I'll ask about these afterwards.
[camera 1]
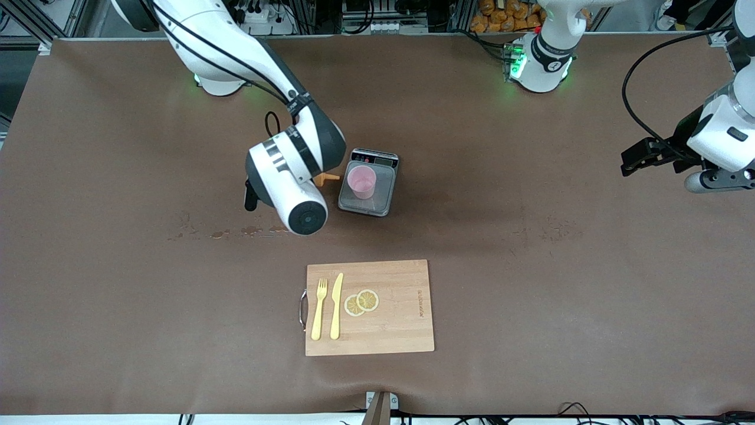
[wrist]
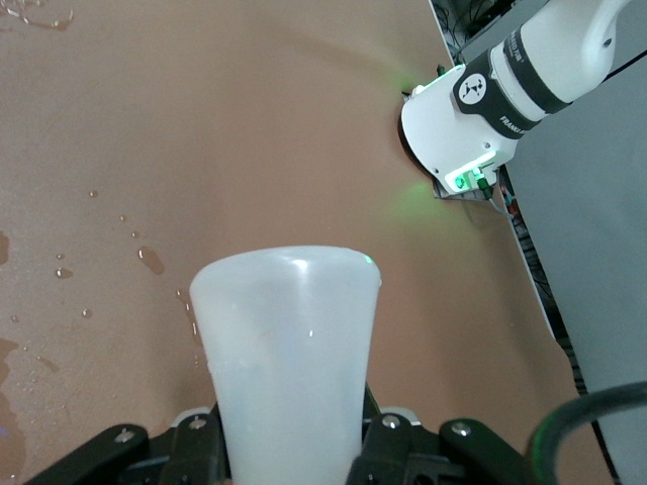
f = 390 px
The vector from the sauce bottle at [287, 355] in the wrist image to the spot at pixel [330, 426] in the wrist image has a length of 26 mm.
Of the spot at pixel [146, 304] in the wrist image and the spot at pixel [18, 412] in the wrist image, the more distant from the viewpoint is the spot at pixel [146, 304] in the wrist image.
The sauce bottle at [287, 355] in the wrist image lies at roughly 117 mm from the camera.
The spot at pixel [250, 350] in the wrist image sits 118 mm from the camera.
